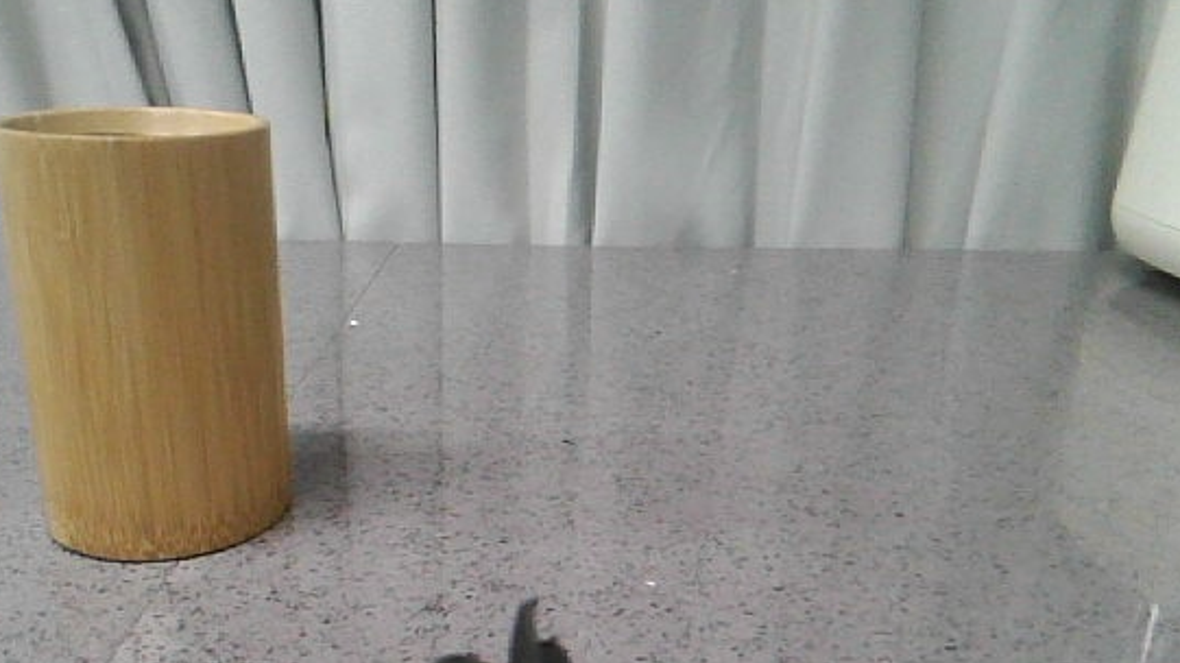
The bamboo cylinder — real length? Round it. 15 centimetres
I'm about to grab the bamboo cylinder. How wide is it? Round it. 8 centimetres
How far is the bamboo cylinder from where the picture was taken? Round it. 31 centimetres
